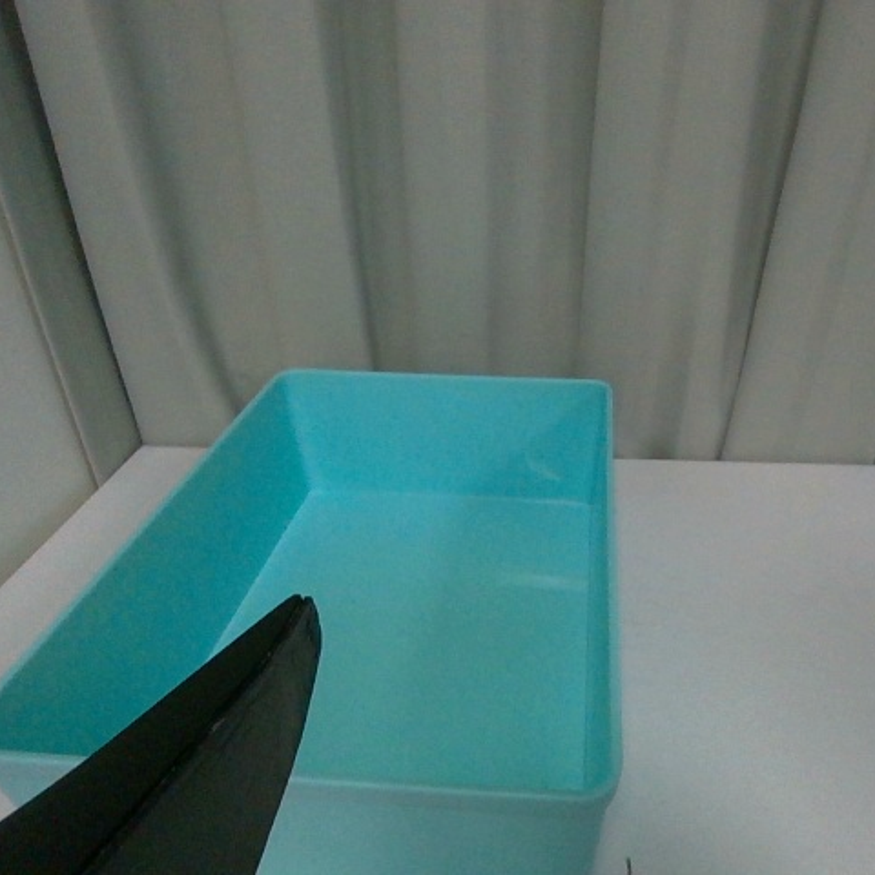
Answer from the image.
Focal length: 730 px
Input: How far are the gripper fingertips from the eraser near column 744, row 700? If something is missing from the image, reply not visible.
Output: not visible
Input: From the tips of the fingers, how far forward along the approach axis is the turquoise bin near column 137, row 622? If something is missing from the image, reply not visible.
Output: ~18.7cm
